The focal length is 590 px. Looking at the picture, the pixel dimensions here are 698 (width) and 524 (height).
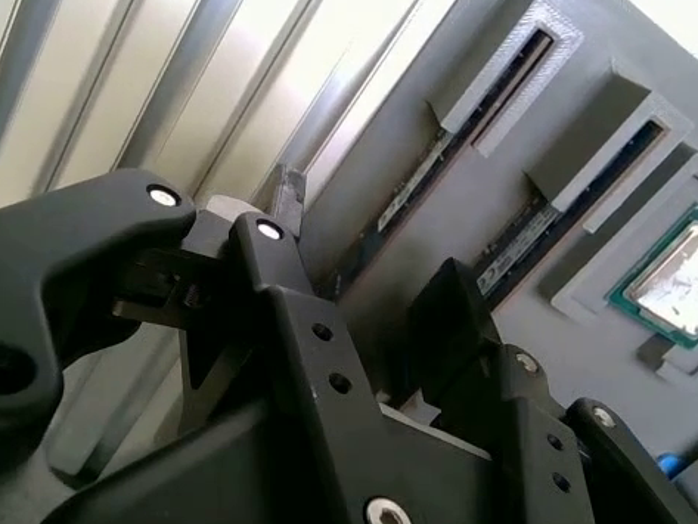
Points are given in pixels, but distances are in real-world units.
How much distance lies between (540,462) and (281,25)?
124mm

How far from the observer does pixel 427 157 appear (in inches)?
6.17

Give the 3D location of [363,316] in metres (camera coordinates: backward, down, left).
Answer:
(-0.190, 0.018, -0.005)

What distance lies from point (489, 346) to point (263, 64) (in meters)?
0.096

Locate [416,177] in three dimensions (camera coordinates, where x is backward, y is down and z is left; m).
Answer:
(-0.156, -0.022, -0.018)

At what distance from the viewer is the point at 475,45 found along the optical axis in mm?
149

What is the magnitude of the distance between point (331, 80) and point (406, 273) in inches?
2.46

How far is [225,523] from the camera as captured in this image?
0.062m

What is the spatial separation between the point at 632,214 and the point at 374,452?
0.416ft

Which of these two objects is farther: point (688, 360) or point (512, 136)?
point (688, 360)

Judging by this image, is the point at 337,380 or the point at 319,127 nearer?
the point at 337,380

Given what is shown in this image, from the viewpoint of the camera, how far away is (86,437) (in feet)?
0.747

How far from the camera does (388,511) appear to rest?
0.064 metres

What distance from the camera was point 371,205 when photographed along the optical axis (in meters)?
0.173

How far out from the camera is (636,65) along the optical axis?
15.2 centimetres

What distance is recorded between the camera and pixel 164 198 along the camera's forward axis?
0.106 metres

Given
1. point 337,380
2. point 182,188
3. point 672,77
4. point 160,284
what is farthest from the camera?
point 182,188

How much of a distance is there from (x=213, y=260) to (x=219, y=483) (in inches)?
1.89

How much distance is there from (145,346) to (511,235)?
0.130 metres

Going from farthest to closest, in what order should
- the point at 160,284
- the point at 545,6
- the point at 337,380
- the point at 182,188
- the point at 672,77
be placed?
the point at 182,188 → the point at 672,77 → the point at 545,6 → the point at 160,284 → the point at 337,380

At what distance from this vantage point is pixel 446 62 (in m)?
0.154

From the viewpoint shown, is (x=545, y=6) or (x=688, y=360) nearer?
(x=545, y=6)

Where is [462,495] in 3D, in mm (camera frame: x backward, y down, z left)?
(-81, 33, -16)
